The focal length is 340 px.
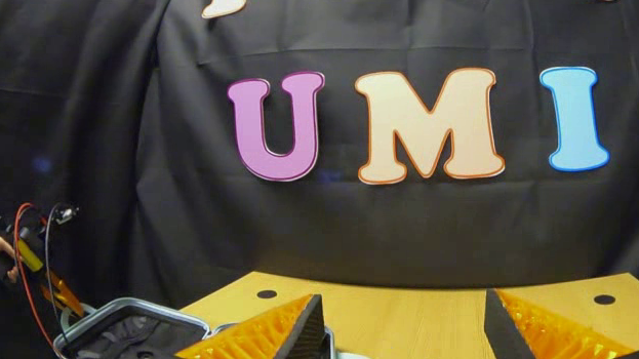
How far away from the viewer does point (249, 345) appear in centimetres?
10.9

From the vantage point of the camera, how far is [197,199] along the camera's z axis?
1.050 m

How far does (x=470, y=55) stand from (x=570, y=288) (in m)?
0.807

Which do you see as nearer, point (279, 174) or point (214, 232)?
point (279, 174)

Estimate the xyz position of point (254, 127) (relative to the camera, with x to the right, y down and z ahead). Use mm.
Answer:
(-194, -166, 937)

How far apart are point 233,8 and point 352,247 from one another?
0.969 metres

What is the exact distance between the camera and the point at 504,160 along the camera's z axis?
2.400ft

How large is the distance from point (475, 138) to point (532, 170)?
0.598 ft

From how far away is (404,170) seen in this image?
0.826 metres

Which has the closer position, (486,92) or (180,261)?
(486,92)

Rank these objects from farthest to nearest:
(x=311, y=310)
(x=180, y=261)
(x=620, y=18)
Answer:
(x=180, y=261) → (x=620, y=18) → (x=311, y=310)

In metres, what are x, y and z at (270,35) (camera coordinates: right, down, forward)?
(-0.179, -0.495, 0.923)

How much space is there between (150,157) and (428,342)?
110.1cm

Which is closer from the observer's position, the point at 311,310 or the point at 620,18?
the point at 311,310

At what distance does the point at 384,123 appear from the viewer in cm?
83.5

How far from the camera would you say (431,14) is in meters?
0.785

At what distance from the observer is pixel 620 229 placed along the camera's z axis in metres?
0.614

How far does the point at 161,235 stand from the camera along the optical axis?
44.16 inches

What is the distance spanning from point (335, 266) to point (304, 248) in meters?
0.109

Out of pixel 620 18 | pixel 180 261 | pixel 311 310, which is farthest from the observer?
pixel 180 261

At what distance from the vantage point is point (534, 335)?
87mm

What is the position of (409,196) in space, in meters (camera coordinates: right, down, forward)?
(0.234, 0.052, 0.828)

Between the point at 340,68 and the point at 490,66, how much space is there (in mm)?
420
